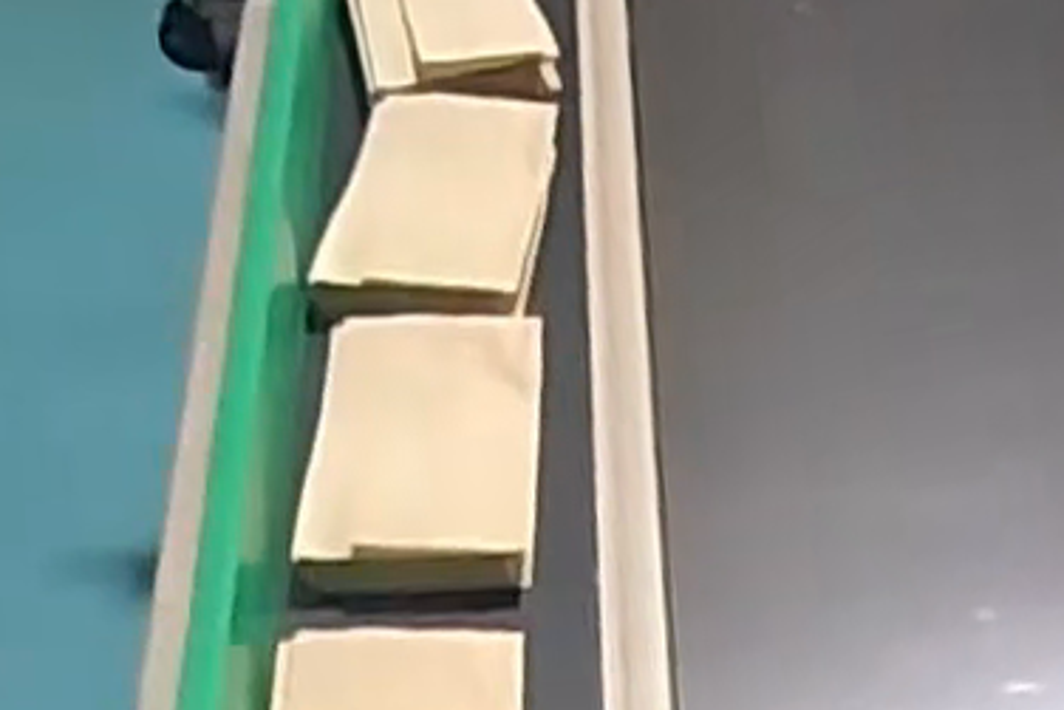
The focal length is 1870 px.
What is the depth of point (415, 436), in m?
0.61
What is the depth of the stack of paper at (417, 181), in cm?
69.4
